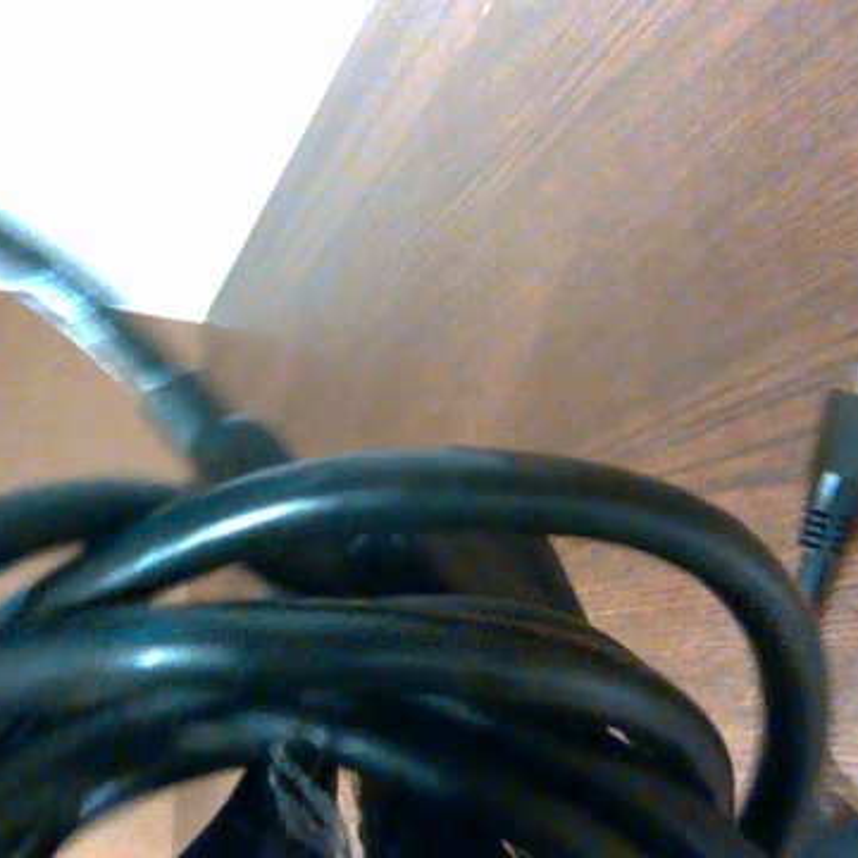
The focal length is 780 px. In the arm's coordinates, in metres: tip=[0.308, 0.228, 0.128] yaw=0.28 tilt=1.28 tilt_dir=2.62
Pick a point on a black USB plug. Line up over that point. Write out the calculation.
Black USB plug: at (852, 408)
Where the gripper would land: (354, 709)
Gap right in the image ≈ -0.022 m (measured parallel to the ground, though from here the point appears right of the landing spot)
Gap up in the image ≈ 0.068 m
Image right, in the arm's axes = (cos(yaw), sin(yaw)) = (cos(0.28), sin(0.28)) = (0.961, 0.276)
Image up, in the arm's axes = (-sin(yaw), cos(yaw)) = (-0.276, 0.961)
Move = gap right × image right + gap up × image up = -0.022 × (0.961, 0.276) + 0.068 × (-0.276, 0.961) = (-0.040, 0.059) m
Target = tip + move = (0.308, 0.228) + (-0.040, 0.059) = (0.268, 0.287) m
Length of the move = √((-0.040)² + 0.059²) = 0.071 m
Lined up before moving (within 0.02 m)? 0.071 ≥ 0.02, so no
